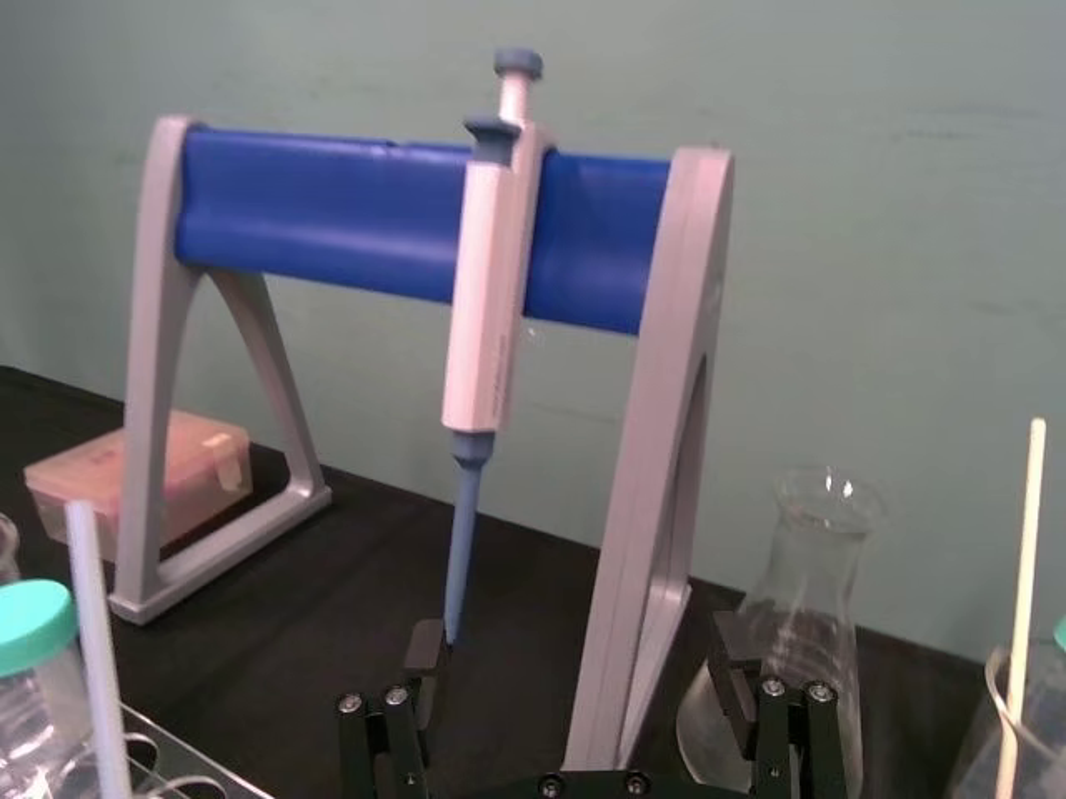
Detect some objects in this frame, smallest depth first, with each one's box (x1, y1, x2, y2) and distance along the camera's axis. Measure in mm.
- white plastic stick: [65, 501, 132, 799], 184 mm
- bottle with turquoise cap: [0, 579, 97, 799], 227 mm
- glass beaker: [676, 466, 884, 799], 260 mm
- glass beaker: [0, 513, 20, 586], 265 mm
- pink plastic box: [25, 411, 252, 561], 471 mm

